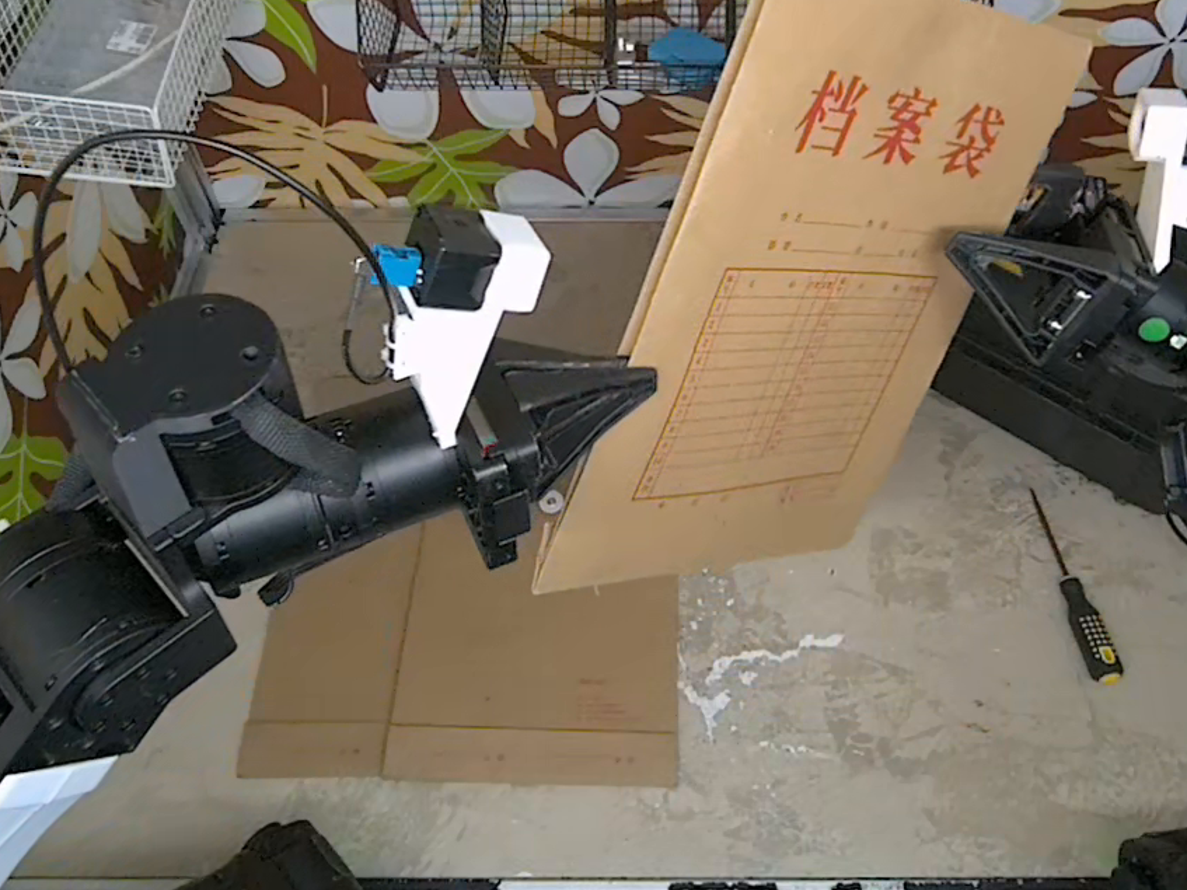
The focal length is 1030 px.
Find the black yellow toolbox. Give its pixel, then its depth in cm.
(1092, 411), 92.1 cm
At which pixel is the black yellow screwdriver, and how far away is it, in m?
(1093, 641), 0.880 m
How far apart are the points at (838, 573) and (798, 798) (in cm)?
19.9
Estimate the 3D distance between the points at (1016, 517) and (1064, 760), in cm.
22.3
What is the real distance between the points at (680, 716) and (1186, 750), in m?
0.417
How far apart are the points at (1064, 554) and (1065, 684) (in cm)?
12.2
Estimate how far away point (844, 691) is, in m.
0.880
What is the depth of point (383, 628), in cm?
90.4
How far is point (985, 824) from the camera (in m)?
0.815
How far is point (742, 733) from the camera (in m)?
0.857
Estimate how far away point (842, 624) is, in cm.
91.8
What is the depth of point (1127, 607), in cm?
92.1
